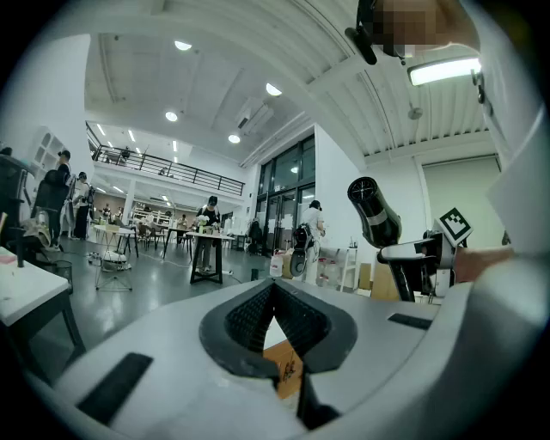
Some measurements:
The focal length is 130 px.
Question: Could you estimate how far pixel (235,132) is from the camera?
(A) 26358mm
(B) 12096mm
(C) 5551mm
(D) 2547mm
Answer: C

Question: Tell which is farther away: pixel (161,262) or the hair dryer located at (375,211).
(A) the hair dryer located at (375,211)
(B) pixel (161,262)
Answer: B

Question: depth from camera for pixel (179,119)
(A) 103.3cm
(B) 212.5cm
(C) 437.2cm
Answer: C

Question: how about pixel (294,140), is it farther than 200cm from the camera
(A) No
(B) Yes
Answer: B

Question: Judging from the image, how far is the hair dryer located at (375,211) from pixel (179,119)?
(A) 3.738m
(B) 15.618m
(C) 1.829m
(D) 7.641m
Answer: D

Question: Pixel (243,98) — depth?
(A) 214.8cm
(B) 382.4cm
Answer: B

